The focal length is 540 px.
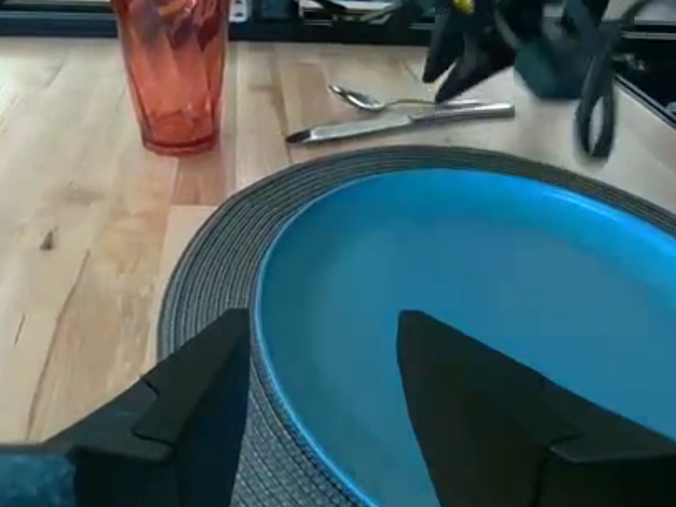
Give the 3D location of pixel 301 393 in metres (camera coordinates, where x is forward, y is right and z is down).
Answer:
(0.247, -0.017, 0.064)

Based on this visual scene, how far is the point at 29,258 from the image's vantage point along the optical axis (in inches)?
11.92

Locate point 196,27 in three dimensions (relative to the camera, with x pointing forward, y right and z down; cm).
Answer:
(35.7, -9.7, -15.5)

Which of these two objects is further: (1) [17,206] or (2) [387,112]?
(2) [387,112]

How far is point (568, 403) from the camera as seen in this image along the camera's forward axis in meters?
0.071

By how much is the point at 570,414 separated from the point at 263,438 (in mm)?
179

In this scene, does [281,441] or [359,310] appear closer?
[281,441]

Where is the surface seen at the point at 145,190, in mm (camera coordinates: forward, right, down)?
(368, -137, -45)

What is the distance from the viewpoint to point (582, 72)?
1.037 feet

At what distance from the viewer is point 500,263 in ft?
1.118

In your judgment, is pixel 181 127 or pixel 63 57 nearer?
pixel 181 127

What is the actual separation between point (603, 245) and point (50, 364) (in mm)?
330

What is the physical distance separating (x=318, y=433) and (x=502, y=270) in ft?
0.539

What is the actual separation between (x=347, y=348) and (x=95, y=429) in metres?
0.220

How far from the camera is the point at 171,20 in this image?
13.67 inches

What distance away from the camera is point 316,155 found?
431 mm

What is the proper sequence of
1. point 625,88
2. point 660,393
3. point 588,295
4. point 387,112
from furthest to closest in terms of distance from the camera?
point 625,88 → point 387,112 → point 588,295 → point 660,393

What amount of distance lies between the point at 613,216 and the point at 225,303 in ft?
0.827

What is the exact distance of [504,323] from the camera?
0.304 m

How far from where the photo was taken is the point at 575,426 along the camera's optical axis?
0.213 feet

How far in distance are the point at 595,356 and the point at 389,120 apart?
10.79 inches

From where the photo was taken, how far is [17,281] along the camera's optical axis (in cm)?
28.8

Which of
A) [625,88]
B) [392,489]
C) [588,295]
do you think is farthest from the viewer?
[625,88]
